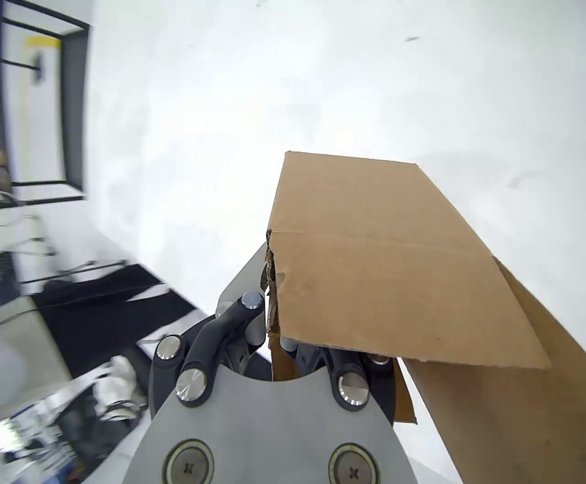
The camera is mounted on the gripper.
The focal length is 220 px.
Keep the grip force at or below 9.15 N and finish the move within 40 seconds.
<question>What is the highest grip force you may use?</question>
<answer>The highest grip force I may use is 9.15 N.</answer>
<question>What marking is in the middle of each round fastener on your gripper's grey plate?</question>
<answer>A small dark cross</answer>
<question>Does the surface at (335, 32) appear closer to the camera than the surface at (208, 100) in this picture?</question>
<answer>yes</answer>
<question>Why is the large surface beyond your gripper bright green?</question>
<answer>It isn't green; it's white.</answer>
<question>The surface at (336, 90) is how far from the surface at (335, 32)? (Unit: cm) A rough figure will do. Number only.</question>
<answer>6</answer>
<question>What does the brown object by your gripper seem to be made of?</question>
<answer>Cardboard</answer>
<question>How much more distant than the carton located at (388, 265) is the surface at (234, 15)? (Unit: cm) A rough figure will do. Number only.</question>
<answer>18</answer>
